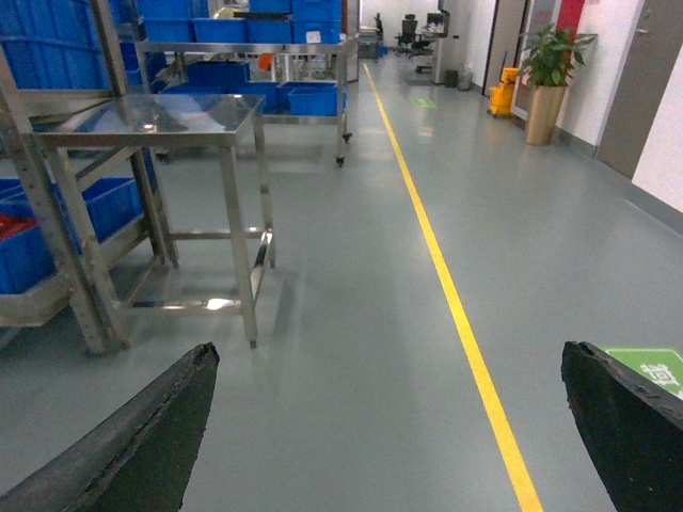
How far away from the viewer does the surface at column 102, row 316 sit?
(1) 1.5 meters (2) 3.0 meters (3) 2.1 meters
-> 1
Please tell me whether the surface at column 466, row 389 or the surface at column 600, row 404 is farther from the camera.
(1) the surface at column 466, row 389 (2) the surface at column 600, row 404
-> 1
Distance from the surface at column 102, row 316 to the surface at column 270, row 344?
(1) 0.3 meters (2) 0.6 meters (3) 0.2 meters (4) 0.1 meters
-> 2
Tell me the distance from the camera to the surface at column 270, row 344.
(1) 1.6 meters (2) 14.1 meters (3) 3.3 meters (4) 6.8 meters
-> 1
